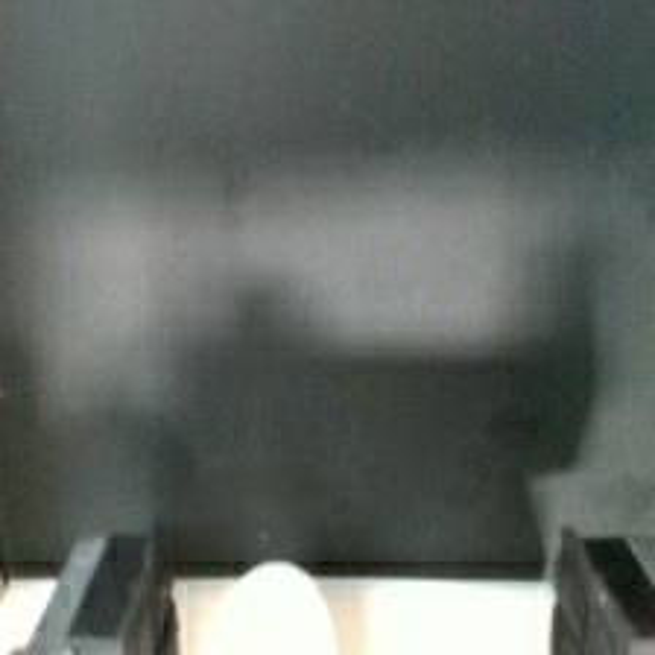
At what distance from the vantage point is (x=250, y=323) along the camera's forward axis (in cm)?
8.2

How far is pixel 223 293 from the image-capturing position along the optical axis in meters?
0.080

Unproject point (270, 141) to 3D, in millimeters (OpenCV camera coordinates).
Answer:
(-10, -16, 73)

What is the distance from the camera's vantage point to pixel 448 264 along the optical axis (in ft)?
0.262

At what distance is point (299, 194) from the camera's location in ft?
0.248

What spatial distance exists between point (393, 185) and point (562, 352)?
1.48 inches

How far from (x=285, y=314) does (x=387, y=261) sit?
0.062 ft

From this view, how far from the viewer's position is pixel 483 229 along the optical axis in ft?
0.256

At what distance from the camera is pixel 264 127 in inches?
2.85

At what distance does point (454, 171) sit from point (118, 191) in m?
0.055

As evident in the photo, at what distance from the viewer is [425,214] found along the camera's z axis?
3.04 inches

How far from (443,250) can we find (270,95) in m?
0.032

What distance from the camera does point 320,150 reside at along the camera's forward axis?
74 mm

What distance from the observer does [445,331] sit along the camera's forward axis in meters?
0.084

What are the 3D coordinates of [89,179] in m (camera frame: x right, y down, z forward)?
(-0.039, -0.013, 0.075)

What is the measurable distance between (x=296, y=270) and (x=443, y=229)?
0.083 feet

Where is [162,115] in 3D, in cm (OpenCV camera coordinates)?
(-2.6, -1.8, 7.2)
